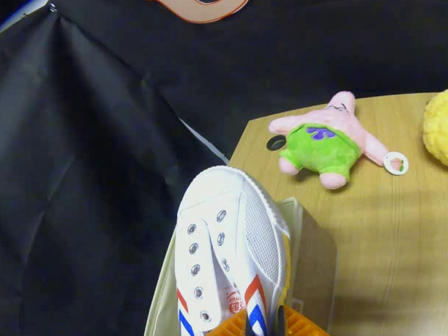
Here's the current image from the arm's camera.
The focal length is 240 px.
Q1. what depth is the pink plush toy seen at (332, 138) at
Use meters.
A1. 0.362 m.

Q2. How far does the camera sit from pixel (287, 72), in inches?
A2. 25.6 in.

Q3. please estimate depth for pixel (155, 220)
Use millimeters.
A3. 809 mm.

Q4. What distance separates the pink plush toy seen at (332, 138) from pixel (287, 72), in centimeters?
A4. 39.9 cm.

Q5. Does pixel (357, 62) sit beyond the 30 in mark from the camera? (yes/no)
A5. No.

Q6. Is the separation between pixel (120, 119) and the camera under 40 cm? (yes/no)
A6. No.

